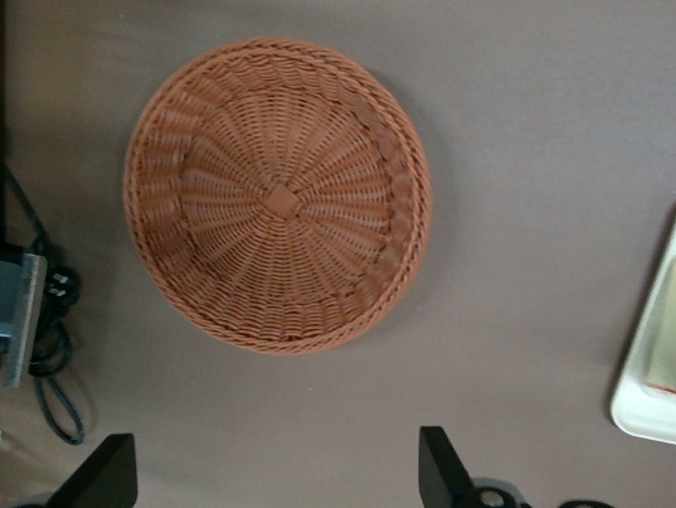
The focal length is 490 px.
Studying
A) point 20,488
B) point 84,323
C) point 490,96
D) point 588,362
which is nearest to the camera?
point 490,96

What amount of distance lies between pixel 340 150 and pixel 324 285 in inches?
5.44

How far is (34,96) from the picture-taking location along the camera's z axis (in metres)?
0.521

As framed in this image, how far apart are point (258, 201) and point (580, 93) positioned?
0.324 metres

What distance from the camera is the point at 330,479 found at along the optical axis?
1.921ft

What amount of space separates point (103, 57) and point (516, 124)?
0.416m

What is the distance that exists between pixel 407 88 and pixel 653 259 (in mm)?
296

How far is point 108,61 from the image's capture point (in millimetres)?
501

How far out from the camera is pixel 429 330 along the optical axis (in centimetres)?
52.2

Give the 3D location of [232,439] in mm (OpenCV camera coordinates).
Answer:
(-128, 224, 590)

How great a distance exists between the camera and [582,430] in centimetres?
52.7

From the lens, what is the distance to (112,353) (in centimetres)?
58.4

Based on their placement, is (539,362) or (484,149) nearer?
(484,149)

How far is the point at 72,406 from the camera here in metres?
0.605

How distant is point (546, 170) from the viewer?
46.7cm

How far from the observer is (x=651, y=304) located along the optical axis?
47.9cm

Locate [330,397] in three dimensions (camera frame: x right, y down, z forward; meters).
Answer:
(-0.008, 0.165, 0.558)

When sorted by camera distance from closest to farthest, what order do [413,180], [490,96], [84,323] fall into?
[413,180] → [490,96] → [84,323]

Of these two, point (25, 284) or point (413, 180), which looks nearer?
point (413, 180)

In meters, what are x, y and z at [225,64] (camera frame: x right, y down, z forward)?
(-0.098, -0.166, 0.434)

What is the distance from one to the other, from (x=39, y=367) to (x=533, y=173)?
0.595 m

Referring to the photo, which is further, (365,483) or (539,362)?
(365,483)

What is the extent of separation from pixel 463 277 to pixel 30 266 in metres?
0.432
